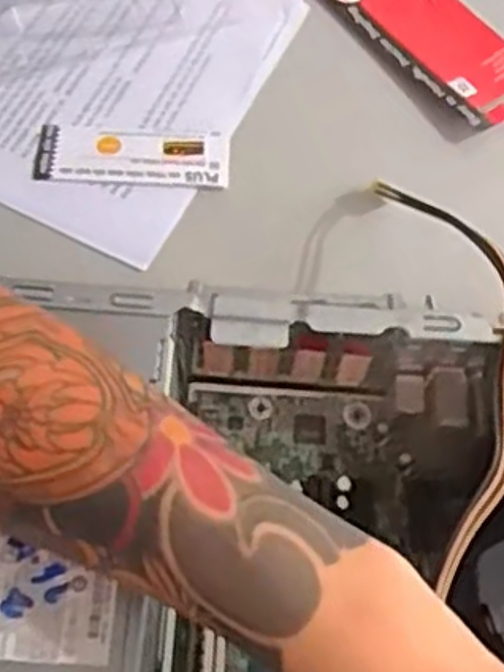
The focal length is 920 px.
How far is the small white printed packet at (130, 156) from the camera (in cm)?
50.4
